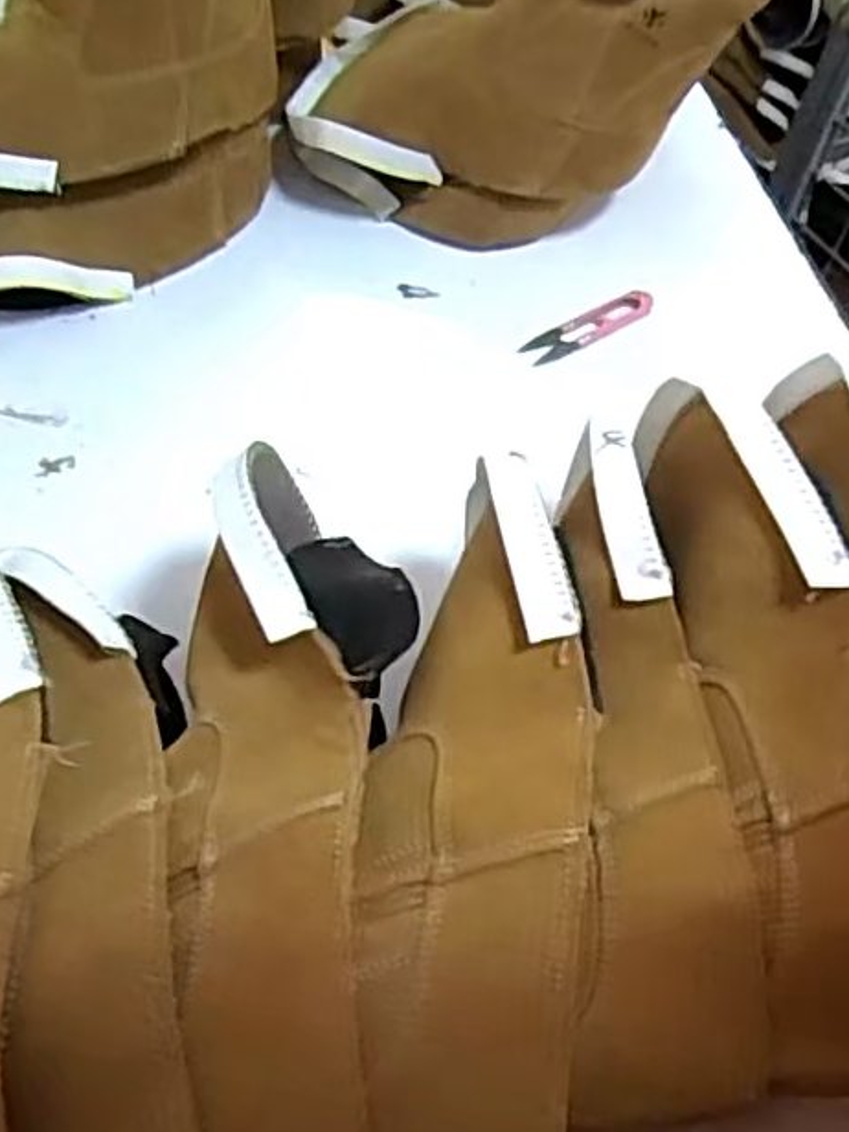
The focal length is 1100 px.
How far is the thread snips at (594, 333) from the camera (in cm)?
71.4
